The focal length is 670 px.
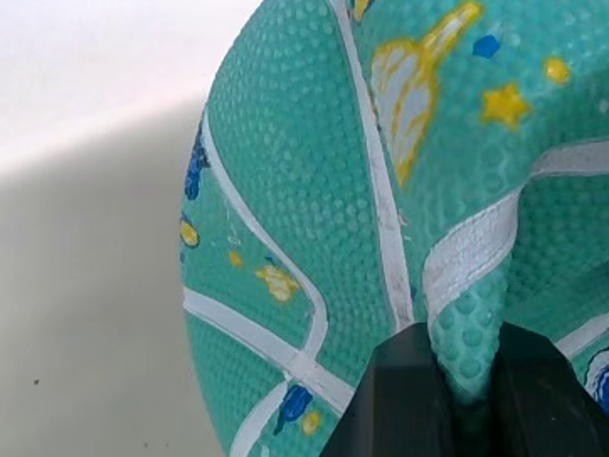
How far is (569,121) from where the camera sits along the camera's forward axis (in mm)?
78

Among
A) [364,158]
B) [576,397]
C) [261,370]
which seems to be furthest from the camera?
[261,370]

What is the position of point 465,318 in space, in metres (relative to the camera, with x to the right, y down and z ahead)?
(0.018, 0.010, 0.073)

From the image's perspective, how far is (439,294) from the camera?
0.075 m

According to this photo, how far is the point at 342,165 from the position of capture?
104 millimetres

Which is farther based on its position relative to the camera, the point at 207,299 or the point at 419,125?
the point at 207,299

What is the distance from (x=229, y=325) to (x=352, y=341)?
0.114 ft

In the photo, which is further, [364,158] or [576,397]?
[364,158]

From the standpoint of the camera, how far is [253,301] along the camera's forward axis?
0.428 feet

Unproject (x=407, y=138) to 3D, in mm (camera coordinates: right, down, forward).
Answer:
(13, -11, 80)

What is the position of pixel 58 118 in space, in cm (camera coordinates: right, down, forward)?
(-9.5, -4.3, 27.5)

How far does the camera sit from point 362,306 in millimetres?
107

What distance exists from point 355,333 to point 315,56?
1.77 inches

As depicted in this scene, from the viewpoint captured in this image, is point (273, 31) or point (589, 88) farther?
point (273, 31)

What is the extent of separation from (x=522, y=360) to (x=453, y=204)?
20 mm

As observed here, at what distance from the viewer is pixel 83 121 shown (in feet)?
0.899

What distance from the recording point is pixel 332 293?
11.4 cm

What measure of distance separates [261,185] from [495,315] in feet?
0.188

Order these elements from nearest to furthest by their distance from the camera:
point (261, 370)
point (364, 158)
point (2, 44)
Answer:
point (364, 158) → point (261, 370) → point (2, 44)

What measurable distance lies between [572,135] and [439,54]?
0.020 m

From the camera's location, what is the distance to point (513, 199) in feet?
0.243

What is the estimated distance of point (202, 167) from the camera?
0.438 feet
